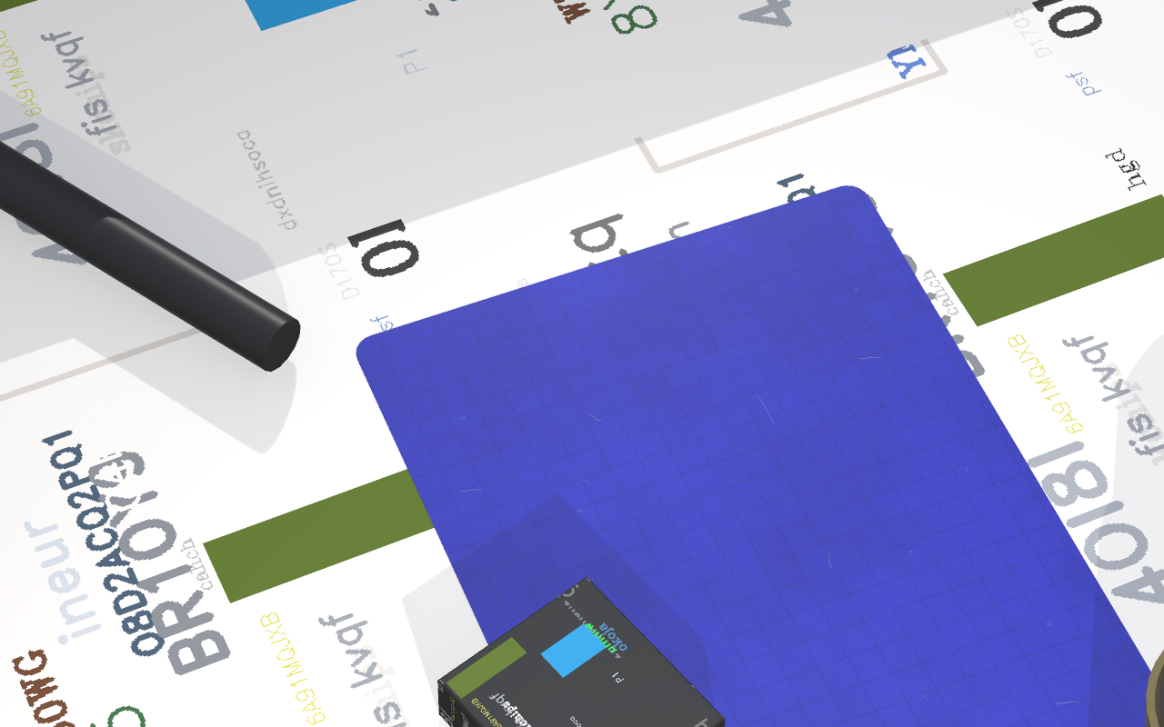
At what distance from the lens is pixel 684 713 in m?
1.214

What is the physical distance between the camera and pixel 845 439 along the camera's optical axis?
4.341 feet

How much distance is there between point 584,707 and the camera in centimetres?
121.5

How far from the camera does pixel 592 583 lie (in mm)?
1248

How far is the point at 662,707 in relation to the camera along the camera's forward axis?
1216 mm

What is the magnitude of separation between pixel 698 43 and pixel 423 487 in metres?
0.269

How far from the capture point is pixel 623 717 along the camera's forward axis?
1213 mm

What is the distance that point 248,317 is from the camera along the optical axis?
1.325 m

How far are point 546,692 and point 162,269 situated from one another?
10.24 inches

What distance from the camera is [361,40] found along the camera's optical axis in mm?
1449

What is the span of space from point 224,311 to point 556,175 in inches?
6.60

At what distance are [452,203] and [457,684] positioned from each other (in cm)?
25.9

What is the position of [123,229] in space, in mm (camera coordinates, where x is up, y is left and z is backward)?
(56, 193, -1351)

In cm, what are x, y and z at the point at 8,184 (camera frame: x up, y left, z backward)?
(7.6, 24.4, -136.7)

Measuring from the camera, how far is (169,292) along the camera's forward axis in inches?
52.68

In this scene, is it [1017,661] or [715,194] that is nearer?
[1017,661]

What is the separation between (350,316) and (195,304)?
0.067 m

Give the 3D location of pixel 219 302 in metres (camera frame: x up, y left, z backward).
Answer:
(0.025, 0.150, -1.330)

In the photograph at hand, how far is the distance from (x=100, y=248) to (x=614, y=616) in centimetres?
28.2

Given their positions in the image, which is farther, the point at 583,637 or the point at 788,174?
the point at 788,174
